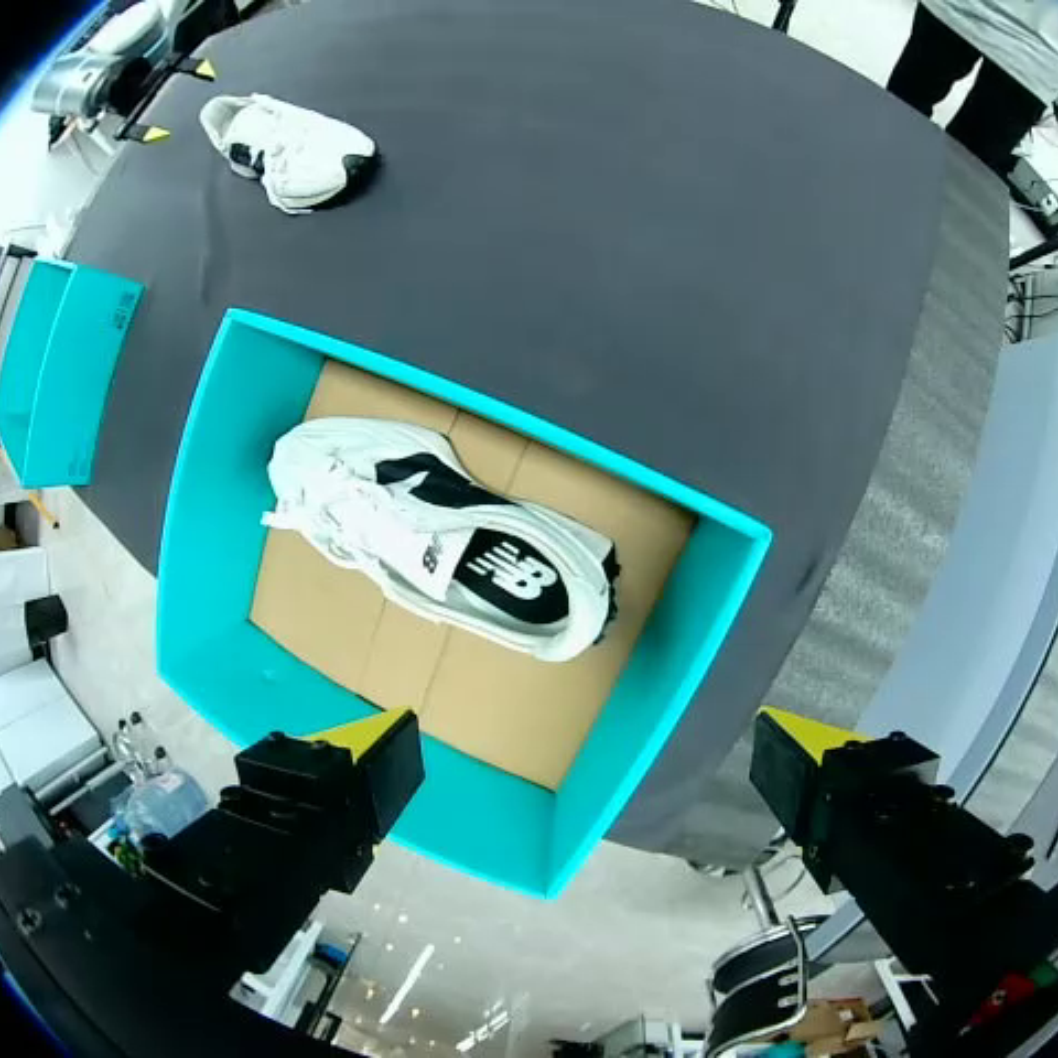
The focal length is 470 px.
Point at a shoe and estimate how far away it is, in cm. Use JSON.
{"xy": [380, 494], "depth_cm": 26.7}
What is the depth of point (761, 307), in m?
0.341
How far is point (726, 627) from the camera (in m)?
0.234
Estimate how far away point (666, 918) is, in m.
1.326
